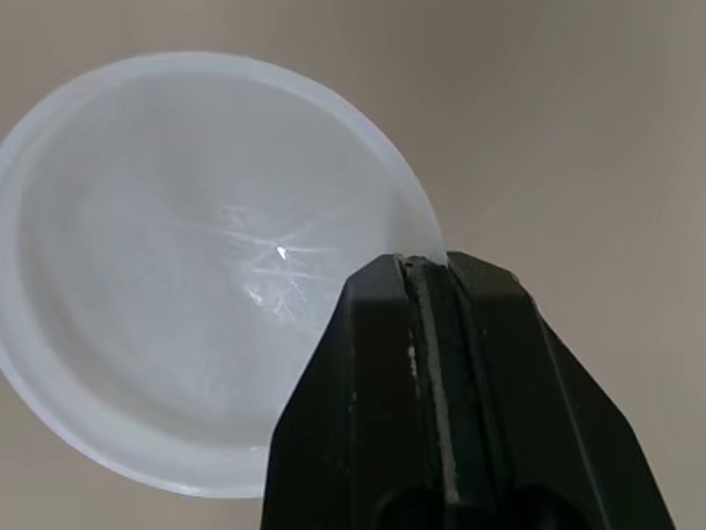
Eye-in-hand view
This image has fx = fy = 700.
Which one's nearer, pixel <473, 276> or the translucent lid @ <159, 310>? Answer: Pixel <473, 276>
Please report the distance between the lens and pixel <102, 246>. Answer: Approx. 11.1 cm
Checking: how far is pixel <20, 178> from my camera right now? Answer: Approx. 10.7 cm
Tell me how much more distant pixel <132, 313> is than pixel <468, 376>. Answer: Approx. 4.7 cm
